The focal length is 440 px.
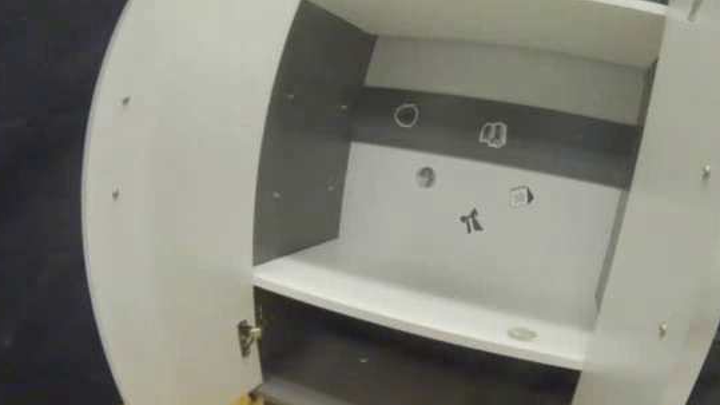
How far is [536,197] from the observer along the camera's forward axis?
67.2 cm

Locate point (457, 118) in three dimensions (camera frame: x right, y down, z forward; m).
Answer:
(0.163, -0.169, 0.730)

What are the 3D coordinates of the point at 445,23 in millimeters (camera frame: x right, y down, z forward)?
(102, -308, 594)

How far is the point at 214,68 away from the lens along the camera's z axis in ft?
1.48

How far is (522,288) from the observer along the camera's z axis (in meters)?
0.69

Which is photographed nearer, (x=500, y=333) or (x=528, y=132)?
(x=500, y=333)

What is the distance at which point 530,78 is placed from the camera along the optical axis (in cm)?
65.8

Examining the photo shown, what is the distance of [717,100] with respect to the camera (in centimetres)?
16.7

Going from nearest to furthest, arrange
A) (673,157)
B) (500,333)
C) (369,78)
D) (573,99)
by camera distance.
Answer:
(673,157), (500,333), (573,99), (369,78)

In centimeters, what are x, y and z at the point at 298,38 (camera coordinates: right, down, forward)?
(-10.9, -25.8, 57.0)

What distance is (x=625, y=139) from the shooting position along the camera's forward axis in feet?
1.92

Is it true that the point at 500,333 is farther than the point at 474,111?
No

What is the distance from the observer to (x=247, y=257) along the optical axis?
597 mm

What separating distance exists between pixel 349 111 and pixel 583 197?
0.45m

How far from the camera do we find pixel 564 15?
426 millimetres

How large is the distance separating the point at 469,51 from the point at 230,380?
0.71 m

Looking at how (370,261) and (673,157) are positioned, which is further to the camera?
(370,261)

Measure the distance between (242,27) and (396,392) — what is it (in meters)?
0.66

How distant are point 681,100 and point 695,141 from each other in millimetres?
69

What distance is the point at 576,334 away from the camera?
0.49 metres

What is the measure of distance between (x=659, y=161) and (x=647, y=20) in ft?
0.69

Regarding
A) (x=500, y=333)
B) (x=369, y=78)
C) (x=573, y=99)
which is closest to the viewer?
(x=500, y=333)

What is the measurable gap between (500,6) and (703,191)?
1.291 feet
